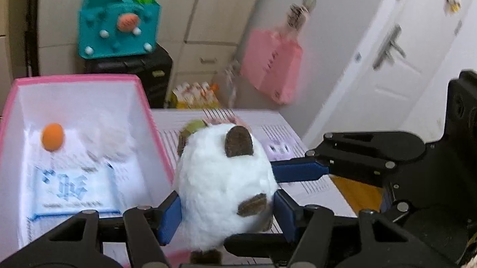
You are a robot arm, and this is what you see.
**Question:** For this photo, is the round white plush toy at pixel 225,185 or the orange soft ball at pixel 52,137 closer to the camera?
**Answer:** I'd say the round white plush toy.

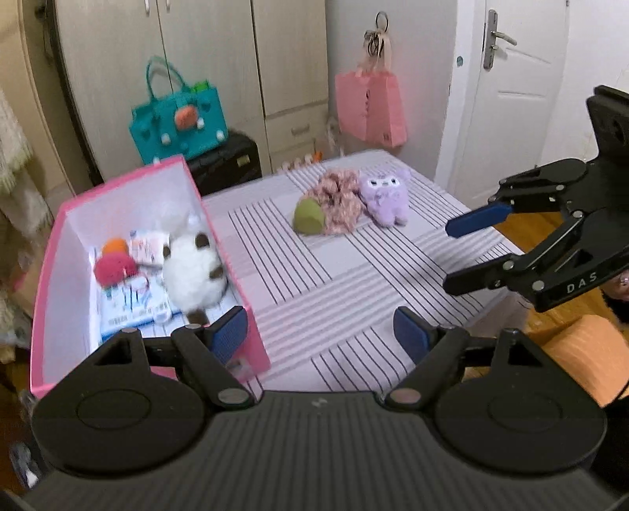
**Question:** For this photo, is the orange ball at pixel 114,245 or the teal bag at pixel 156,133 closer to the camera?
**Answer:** I'd say the orange ball.

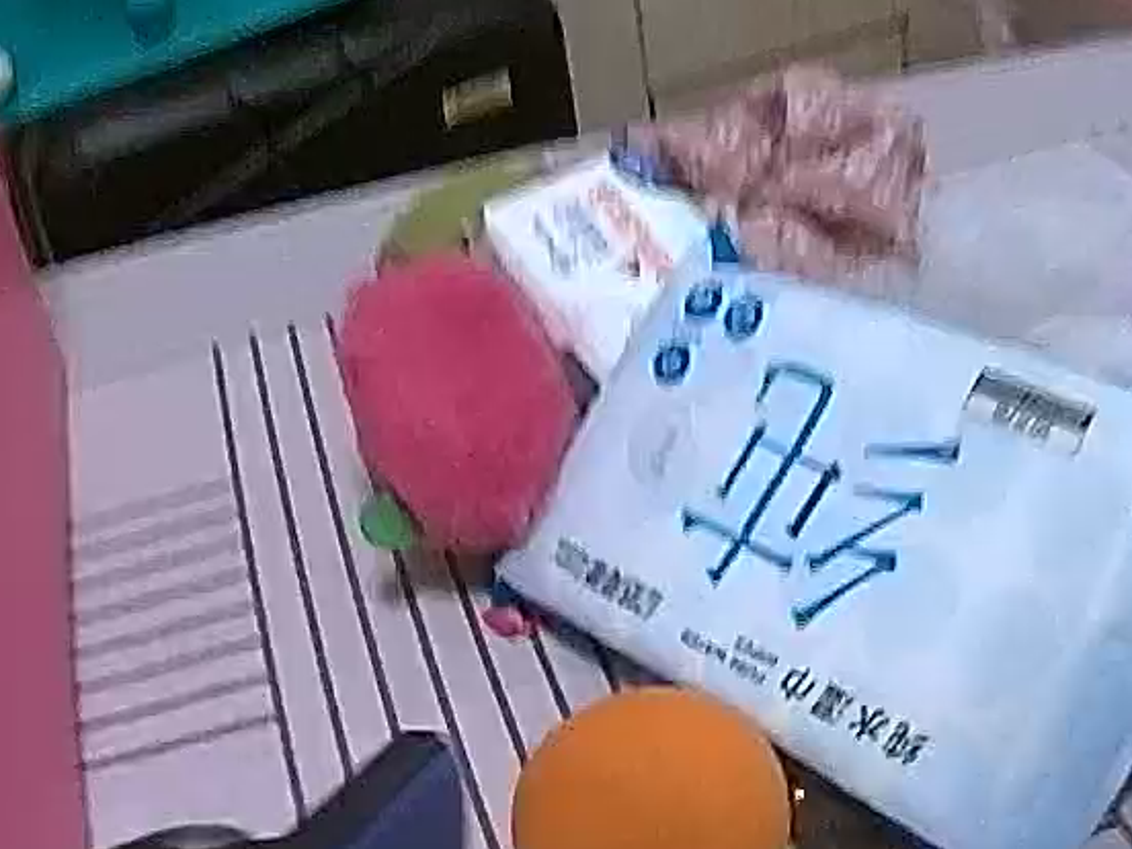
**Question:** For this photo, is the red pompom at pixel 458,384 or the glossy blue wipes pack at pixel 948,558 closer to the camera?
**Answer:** I'd say the glossy blue wipes pack.

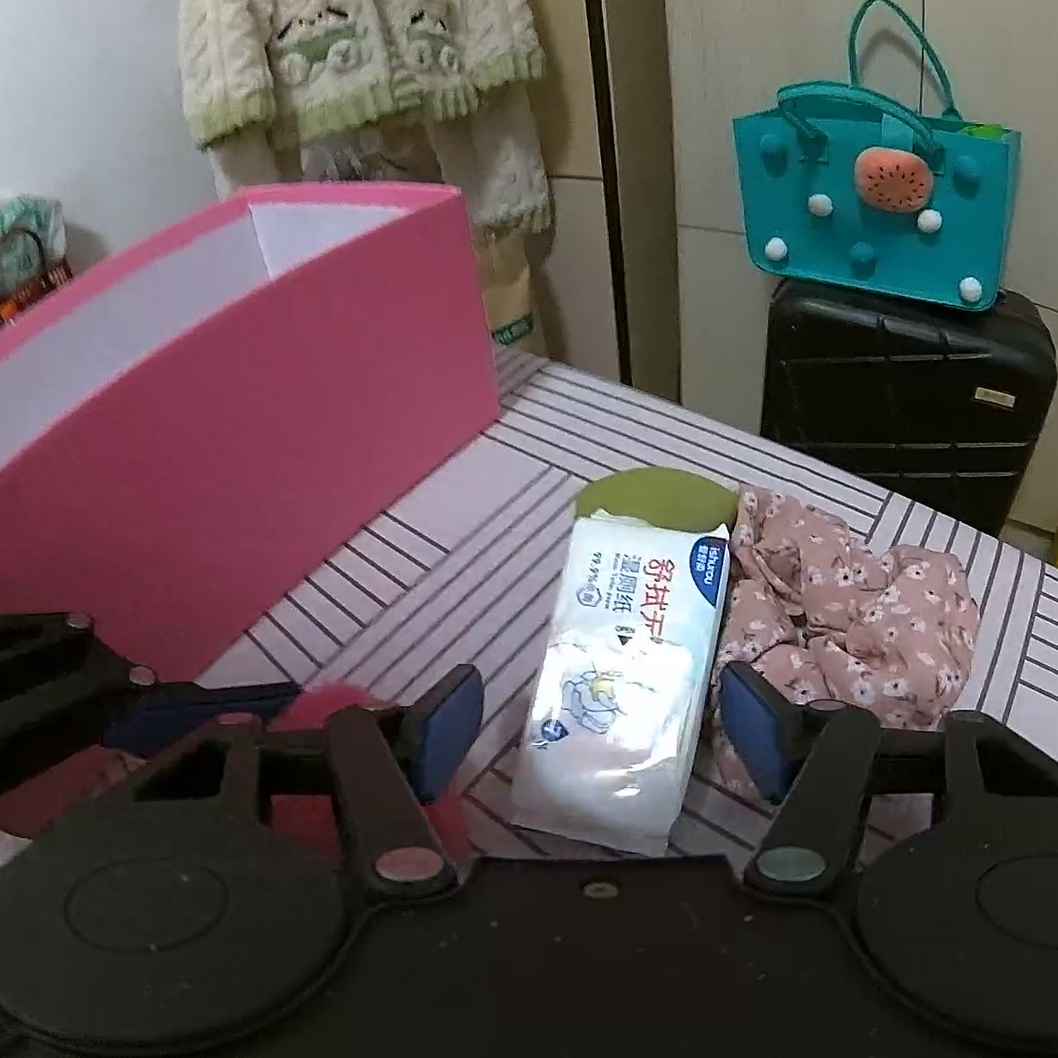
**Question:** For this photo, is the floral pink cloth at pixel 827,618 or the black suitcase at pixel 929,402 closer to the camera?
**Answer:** I'd say the floral pink cloth.

